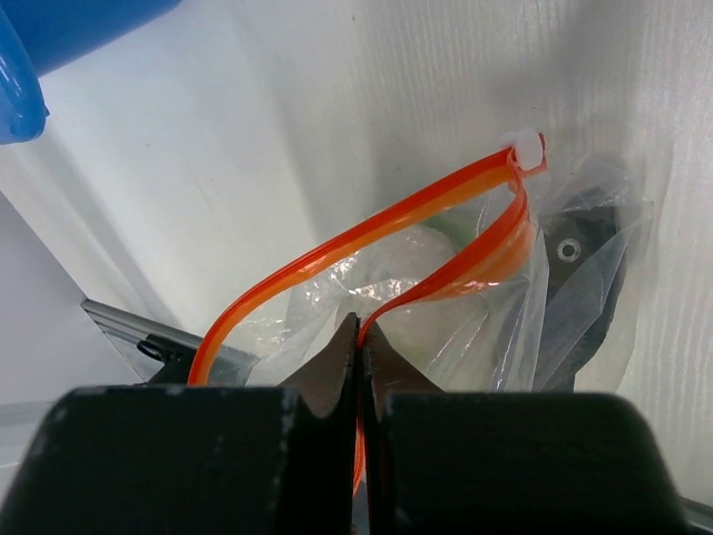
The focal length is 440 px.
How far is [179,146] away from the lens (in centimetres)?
34.4

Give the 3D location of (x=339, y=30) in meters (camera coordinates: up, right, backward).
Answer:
(0.115, -0.010, -0.224)

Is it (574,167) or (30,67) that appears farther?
(574,167)

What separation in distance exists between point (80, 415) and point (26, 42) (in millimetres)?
195

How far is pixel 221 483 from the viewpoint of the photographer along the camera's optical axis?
3.1 cm

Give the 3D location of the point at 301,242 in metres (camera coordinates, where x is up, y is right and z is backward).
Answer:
(0.012, -0.045, -0.347)

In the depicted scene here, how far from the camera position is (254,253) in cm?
39.0

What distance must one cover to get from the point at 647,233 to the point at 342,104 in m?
0.171

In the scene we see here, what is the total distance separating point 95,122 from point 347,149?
256 millimetres

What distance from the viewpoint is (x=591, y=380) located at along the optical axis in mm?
265

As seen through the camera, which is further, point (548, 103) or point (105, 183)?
point (105, 183)

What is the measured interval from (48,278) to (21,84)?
714 millimetres

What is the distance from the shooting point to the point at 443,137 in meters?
0.231

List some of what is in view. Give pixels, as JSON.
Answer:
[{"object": "zipper", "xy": [423, 203]}]

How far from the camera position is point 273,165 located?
30.7 cm

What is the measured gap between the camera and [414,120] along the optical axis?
0.234 m

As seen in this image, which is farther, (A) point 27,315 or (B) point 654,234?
(A) point 27,315

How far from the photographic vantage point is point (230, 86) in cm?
28.2
